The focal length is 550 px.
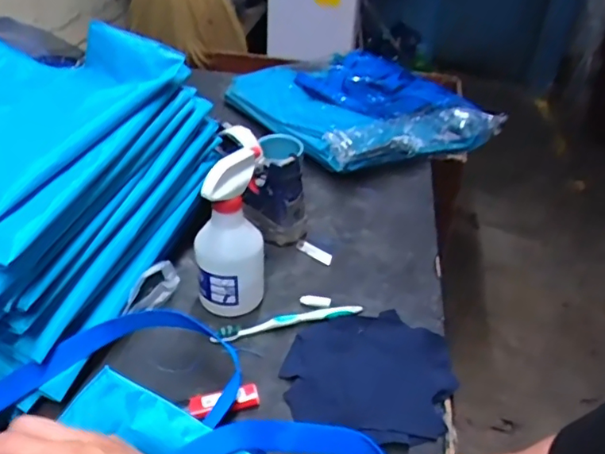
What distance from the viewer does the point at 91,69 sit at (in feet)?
2.21

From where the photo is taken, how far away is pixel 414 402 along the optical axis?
547 millimetres

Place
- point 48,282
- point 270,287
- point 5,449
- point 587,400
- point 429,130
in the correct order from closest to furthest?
point 5,449
point 48,282
point 270,287
point 429,130
point 587,400

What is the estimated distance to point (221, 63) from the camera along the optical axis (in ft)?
6.37

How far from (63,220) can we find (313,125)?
1.742ft

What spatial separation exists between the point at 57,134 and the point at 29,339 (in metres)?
0.20

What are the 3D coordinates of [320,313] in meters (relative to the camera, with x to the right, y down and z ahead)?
(0.021, 0.103, 0.648)

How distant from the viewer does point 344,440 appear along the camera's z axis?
1.572 ft

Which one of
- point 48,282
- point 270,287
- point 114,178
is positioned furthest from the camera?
point 270,287

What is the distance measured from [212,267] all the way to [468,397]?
1.20 m

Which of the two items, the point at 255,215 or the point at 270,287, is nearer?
the point at 270,287

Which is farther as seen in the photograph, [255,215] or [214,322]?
[255,215]

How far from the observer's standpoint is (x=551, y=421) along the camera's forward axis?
1521mm

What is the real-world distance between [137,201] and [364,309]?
300 millimetres

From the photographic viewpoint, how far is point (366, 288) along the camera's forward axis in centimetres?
69.8

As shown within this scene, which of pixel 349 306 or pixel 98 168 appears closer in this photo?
pixel 98 168

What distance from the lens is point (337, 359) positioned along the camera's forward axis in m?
0.60

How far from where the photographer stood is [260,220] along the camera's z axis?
2.512ft

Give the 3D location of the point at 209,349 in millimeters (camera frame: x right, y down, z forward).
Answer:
(-103, 135, 603)

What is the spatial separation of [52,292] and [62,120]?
0.18 meters

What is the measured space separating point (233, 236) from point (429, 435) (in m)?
0.29

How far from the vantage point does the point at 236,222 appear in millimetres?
604

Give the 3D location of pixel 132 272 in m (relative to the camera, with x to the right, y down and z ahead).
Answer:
(-0.191, 0.052, 0.617)
